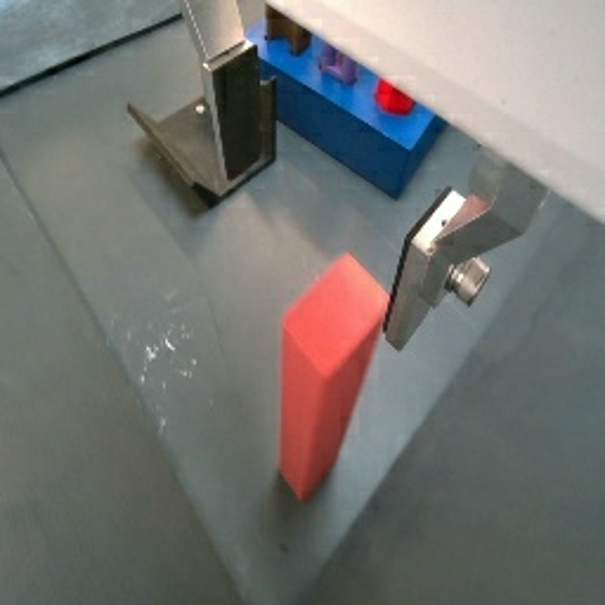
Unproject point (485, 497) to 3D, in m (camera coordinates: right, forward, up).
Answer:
(0.107, 0.206, -0.083)

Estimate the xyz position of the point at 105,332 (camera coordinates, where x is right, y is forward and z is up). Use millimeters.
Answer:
(-161, 310, -19)

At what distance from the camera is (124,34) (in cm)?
49.9

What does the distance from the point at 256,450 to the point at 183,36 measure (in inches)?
18.00

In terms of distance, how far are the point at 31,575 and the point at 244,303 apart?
201 mm

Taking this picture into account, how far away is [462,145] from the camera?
44.1 centimetres

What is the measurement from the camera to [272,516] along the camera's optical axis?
0.836ft

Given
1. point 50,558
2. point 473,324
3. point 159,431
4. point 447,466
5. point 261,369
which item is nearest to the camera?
point 50,558

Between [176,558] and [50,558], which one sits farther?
[176,558]

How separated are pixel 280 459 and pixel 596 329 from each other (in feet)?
0.756

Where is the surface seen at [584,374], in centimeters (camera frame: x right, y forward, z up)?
(18.1, 22.8, -3.4)

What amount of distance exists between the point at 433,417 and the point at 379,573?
102 mm

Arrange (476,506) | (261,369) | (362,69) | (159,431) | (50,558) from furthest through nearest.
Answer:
(362,69) → (261,369) → (159,431) → (476,506) → (50,558)

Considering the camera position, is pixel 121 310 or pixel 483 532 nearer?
pixel 483 532

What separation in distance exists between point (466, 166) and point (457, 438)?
0.894 feet

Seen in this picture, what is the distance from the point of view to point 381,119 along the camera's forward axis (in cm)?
37.3

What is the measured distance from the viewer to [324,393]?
145mm

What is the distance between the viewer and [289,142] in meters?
0.427

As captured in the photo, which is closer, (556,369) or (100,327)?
(556,369)

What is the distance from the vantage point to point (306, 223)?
0.374 metres

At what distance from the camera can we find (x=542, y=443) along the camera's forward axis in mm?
211

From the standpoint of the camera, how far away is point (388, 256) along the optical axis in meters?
0.361

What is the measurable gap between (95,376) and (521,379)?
301 millimetres
